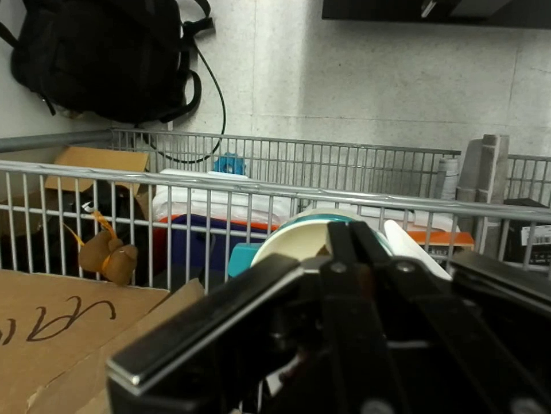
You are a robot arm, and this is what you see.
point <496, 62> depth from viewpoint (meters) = 0.974
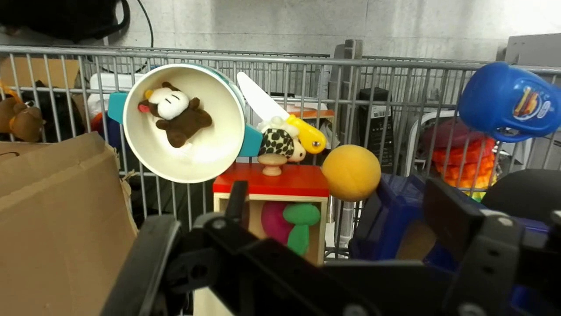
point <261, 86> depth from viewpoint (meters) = 1.005
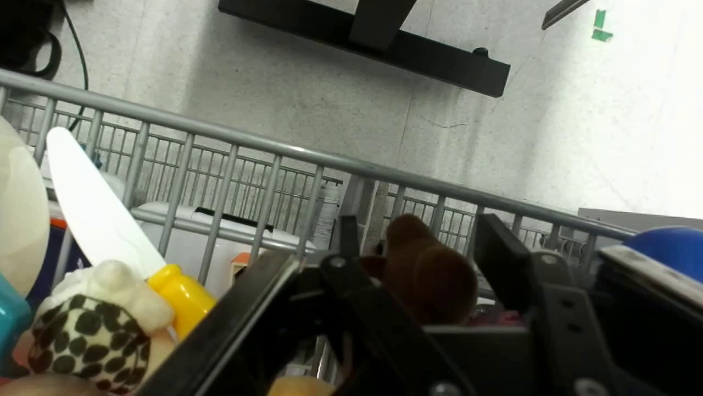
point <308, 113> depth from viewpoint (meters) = 0.916
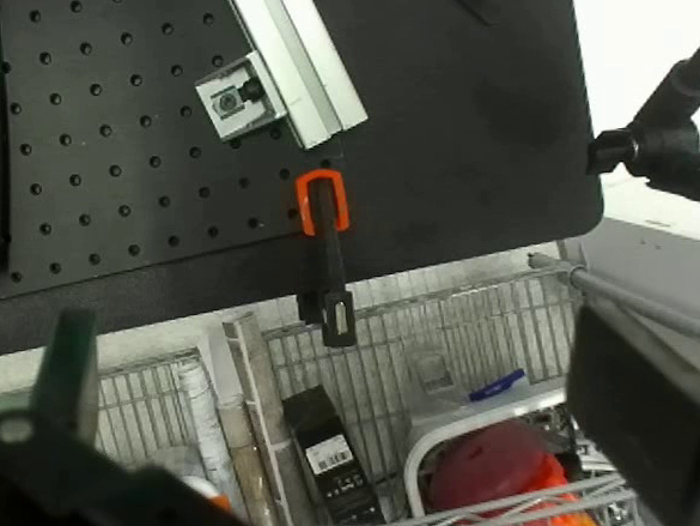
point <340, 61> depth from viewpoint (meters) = 0.496
